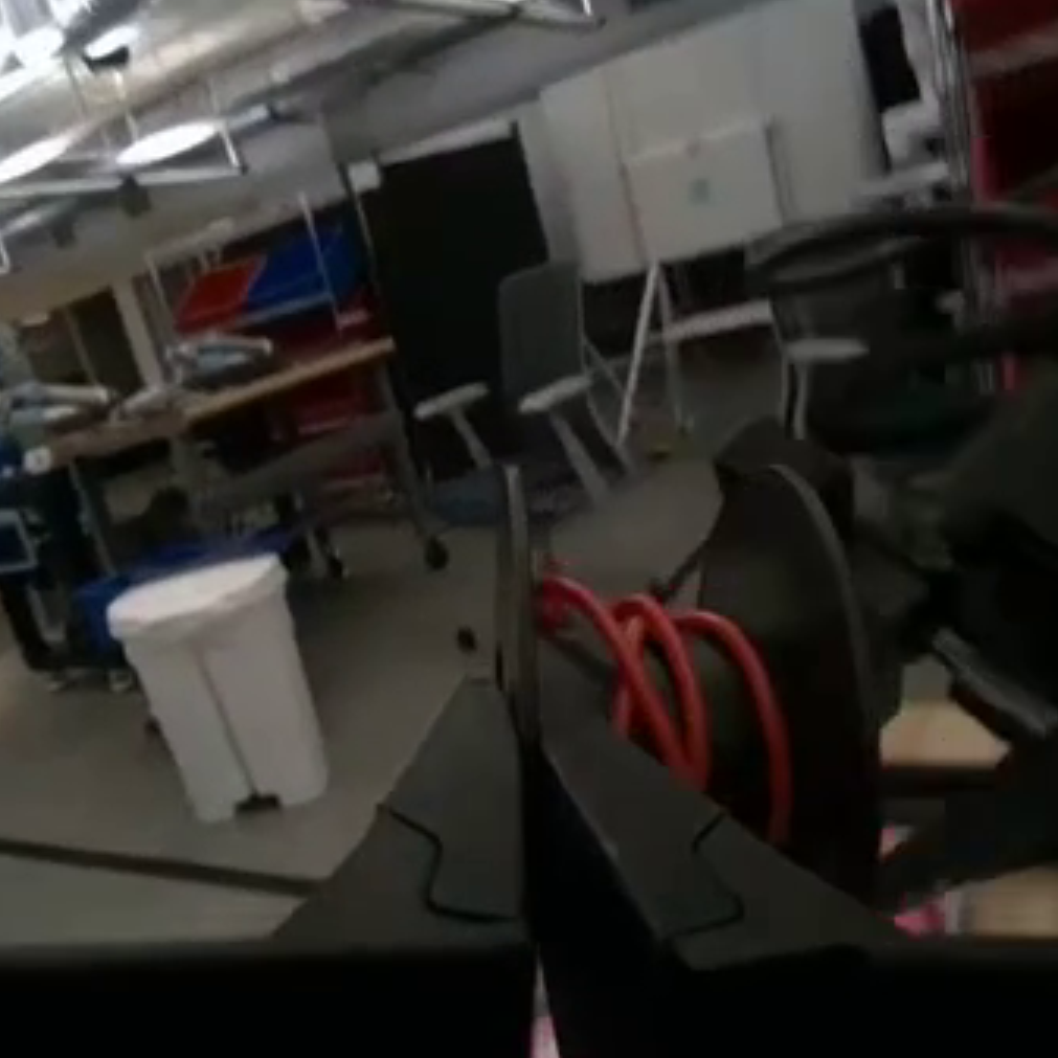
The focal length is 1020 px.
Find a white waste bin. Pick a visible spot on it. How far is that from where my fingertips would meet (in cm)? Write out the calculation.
Where the fingertips would meet: pixel (543, 739), depth ≈ 11.0 cm
White waste bin: pixel (202, 629), depth ≈ 243.4 cm
Ahead = object depth - fingertip depth = 243.4 - 11.0 = 232.4 cm
Right of the fingertips ≈ -60.0 cm
Down from the fingertips ≈ 14.4 cm
Total distance = sqrt(ahead^2 + right^2 + down^2) = sqrt(232.4^2 + (-60.0)^2 + 14.4^2) = 240.5 cm
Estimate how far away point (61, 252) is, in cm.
571.0
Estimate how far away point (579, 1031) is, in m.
0.083
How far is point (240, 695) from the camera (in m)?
2.517
